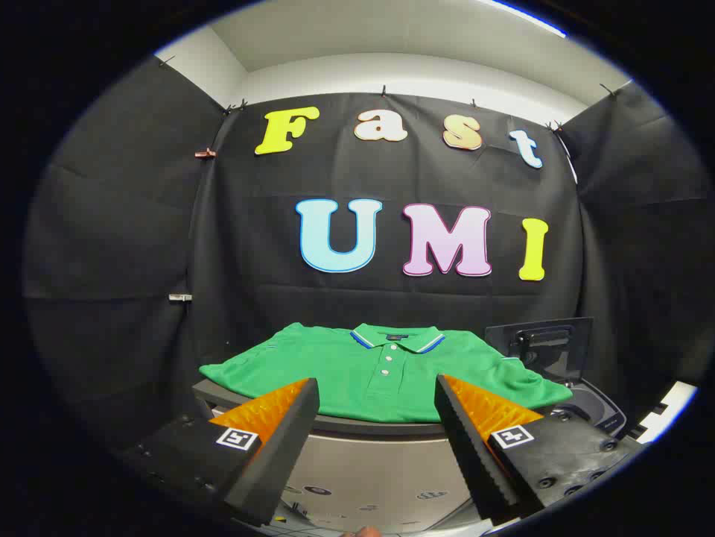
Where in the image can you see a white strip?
(667, 410)

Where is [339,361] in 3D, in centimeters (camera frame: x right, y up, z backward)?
(-2.5, -13.9, -29.9)

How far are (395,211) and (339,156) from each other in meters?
0.36

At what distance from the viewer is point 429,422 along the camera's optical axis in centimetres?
16.3

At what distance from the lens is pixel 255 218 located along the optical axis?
918 millimetres

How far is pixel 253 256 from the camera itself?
3.009ft

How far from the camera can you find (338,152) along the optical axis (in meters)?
0.92

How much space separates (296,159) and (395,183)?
1.422ft

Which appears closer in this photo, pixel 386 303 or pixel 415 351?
pixel 415 351

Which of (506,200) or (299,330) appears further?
(506,200)

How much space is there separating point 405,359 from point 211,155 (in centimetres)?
120.8

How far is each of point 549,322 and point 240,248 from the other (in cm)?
108.3

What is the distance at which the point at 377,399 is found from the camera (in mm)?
200

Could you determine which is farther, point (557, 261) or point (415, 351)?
point (557, 261)

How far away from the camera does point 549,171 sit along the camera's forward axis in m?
0.87

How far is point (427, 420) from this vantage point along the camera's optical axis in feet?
0.53

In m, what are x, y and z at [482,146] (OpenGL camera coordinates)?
(0.571, 0.671, -0.901)

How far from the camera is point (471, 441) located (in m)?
0.07

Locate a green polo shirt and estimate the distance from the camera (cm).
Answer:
(380,372), 26.3 cm
